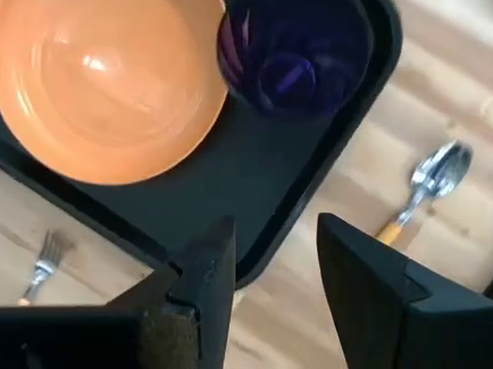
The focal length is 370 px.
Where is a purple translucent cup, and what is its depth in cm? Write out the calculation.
Pixel: (295, 32)
Edge pixels: (217, 44), (372, 44)
Size in pixels = 372 − 217 = 155 px
Actual size ≈ 15.3 cm
Depth = focal length × actual size ÷ size in pixels = 370 × 15.3 ÷ 155 = 36.5 cm
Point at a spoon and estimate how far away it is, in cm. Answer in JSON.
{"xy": [439, 174], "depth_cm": 36.7}
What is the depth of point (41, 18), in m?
0.382
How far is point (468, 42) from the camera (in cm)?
35.8
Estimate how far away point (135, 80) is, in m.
0.386
